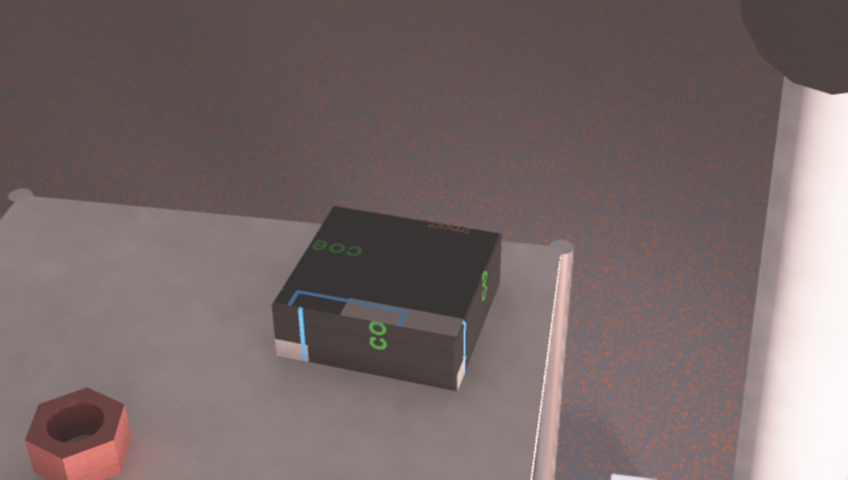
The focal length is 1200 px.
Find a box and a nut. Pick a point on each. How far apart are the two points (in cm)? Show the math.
Box: pixel (389, 297), depth ~ 47.8 cm
Nut: pixel (72, 424), depth ~ 45.1 cm
Difference across the image ~ 12.7 cm
Depth difference = 47.8 - 45.1 = 2.7 cm
Total distance = sqrt(difference across the image**2 + depth difference**2) = sqrt(12.7**2 + 2.7**2) = 13.0 cm
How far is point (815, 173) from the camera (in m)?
0.560
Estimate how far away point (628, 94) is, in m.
1.958
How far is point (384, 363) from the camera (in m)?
0.476
